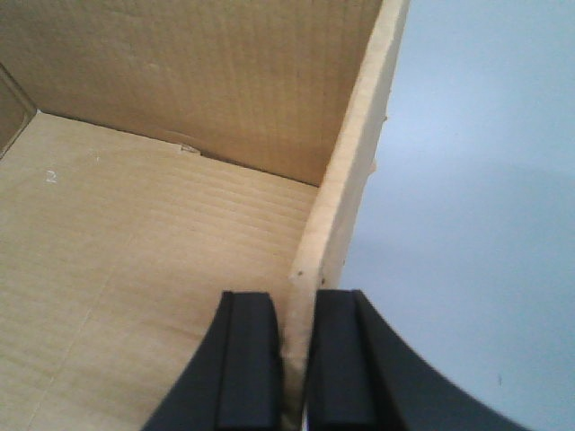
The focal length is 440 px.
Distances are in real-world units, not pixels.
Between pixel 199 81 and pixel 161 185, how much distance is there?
0.306ft

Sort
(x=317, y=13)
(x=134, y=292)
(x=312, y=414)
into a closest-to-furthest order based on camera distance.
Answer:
1. (x=312, y=414)
2. (x=317, y=13)
3. (x=134, y=292)

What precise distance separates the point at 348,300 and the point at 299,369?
0.018 metres

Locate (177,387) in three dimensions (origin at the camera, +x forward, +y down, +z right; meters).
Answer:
(0.075, 0.031, -0.018)

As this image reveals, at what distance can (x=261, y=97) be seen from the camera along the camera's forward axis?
27.9 cm

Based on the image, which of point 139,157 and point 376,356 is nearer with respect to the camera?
point 376,356

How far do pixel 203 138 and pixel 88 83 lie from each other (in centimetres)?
8.9

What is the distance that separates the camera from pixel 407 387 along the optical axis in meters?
0.069

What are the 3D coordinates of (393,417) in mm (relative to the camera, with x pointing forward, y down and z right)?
(65, 31, 15)

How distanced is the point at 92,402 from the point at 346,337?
23.9cm

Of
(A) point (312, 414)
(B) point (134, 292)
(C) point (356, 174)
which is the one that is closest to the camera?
(A) point (312, 414)

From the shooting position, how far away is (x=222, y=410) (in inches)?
2.71

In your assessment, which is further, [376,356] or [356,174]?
[356,174]

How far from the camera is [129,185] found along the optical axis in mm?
341

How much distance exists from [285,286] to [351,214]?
150 mm

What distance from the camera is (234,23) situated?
0.781 ft

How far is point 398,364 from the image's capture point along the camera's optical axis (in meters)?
0.075

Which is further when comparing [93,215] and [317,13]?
[93,215]

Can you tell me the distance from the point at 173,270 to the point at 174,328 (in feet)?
0.127

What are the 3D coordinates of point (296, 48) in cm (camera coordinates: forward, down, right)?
(23.4, -8.0, 0.5)

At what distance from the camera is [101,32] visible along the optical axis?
10.80 inches

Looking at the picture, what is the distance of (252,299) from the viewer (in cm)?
9.8

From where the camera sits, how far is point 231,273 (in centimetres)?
29.9
